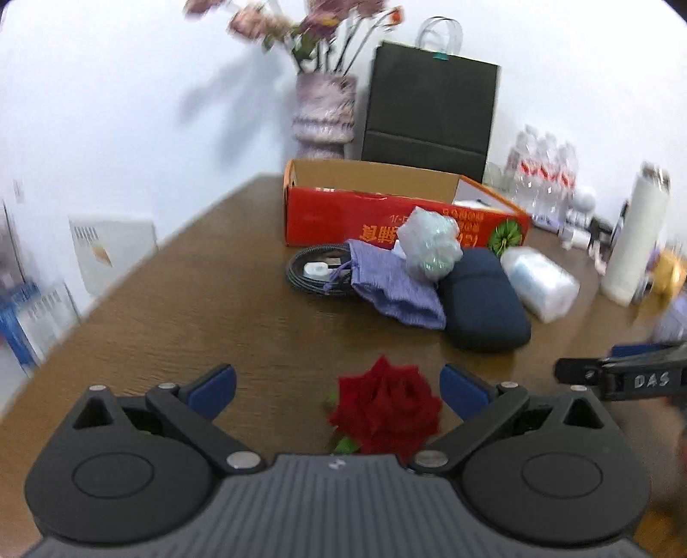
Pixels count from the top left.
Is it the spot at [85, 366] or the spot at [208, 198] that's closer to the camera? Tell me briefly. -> The spot at [85, 366], it seems.
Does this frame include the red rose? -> Yep.
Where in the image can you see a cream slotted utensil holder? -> The camera can't see the cream slotted utensil holder from here.
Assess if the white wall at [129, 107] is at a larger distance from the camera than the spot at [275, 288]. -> Yep.
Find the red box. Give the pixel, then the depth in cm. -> [326, 215], 33.5 centimetres
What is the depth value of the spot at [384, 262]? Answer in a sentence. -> I'd estimate 26.9 centimetres.
